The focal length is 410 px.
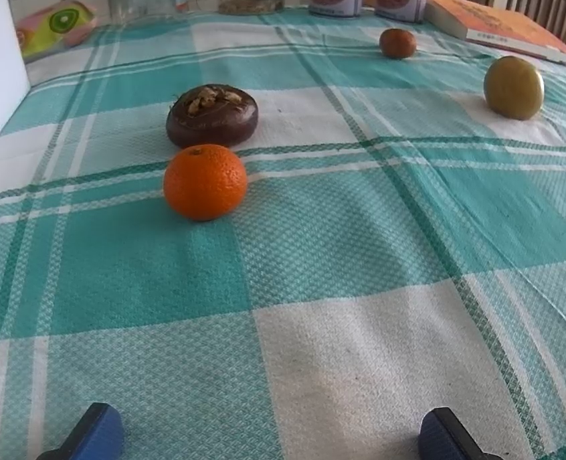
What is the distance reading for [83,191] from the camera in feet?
0.615

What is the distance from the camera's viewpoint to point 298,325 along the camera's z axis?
0.442ft

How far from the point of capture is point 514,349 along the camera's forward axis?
0.420 feet

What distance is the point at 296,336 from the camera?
13.1cm

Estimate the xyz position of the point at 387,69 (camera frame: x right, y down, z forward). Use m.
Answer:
(0.084, -0.133, 0.315)

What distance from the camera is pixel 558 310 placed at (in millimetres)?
142

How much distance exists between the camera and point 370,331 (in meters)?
0.134

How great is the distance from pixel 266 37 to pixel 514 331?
1.087 ft

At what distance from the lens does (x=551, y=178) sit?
21.8cm

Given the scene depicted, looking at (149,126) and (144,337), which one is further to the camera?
(149,126)

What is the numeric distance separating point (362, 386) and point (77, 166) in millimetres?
180

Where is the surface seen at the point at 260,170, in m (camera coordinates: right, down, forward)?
(-0.011, -0.029, 0.198)

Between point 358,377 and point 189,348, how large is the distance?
5.5 centimetres

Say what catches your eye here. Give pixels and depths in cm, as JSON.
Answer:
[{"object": "small reddish-orange fruit", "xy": [397, 42], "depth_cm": 32.8}, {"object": "orange mandarin", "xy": [205, 181], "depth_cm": 15.9}, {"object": "green-and-white checked tablecloth", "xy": [340, 325], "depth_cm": 13.5}, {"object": "orange book", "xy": [501, 27], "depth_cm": 43.9}, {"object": "yellow-green round fruit", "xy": [514, 86], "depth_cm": 25.6}, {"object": "dark brown round fruit", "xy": [211, 116], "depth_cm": 20.0}]

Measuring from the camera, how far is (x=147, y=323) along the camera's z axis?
133 mm

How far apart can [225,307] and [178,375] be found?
0.030m

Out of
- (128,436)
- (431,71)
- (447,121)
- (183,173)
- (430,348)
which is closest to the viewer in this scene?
(128,436)

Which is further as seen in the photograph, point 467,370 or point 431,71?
point 431,71
